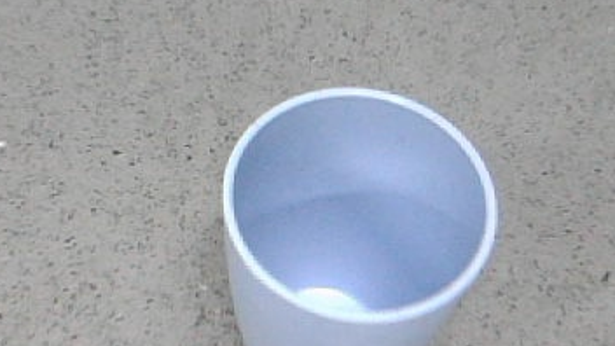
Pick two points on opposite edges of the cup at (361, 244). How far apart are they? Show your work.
Real size ≈ 7.3 cm
Edge pixels: (228, 254), (493, 236)
Apparent size = √((493 - 228)² + (254 - 236)²) = 266 px
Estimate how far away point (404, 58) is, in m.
0.411
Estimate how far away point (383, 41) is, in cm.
41.5
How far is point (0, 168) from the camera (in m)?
0.365
